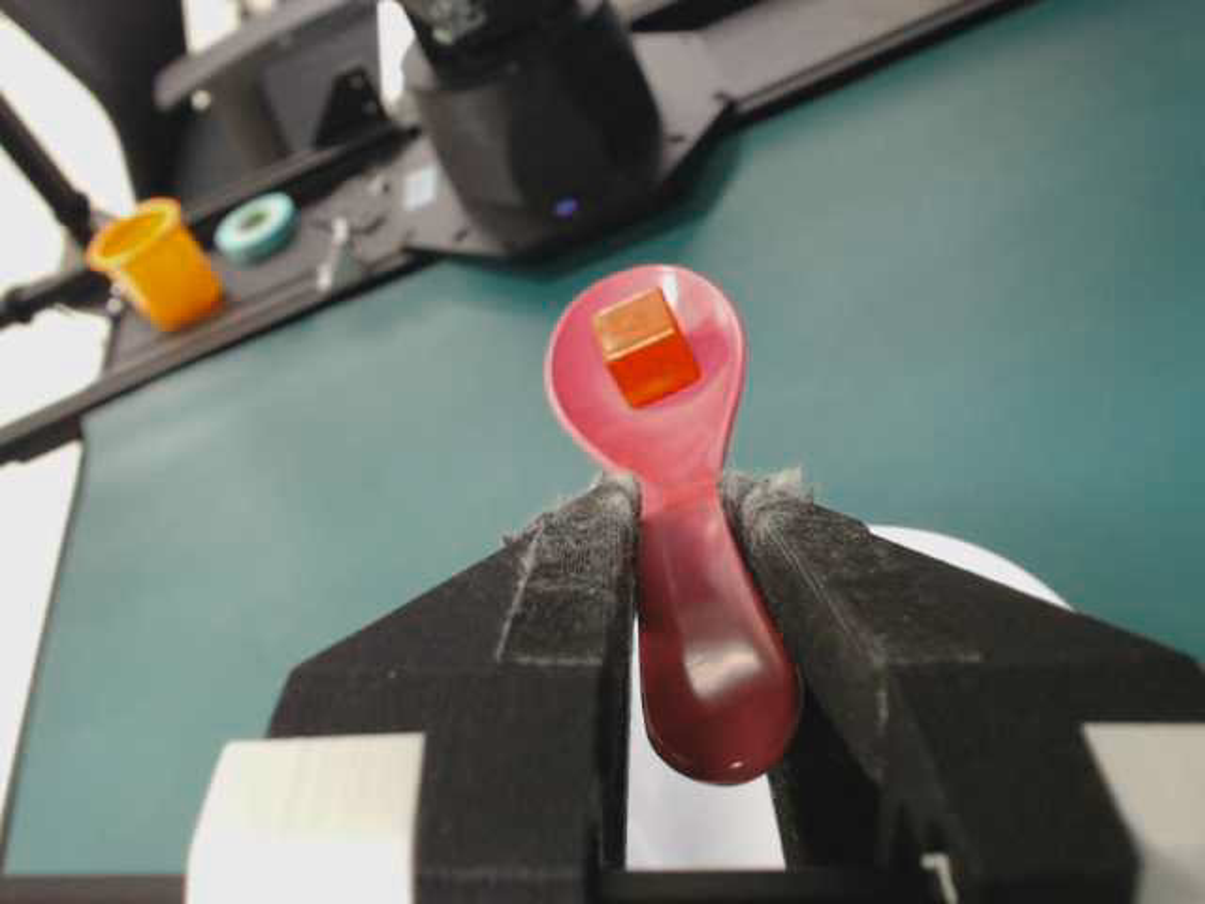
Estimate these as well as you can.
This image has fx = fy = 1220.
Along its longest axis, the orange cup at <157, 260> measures 0.08 m.
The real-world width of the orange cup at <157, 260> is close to 0.05 m.
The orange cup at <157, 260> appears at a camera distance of 0.74 m.
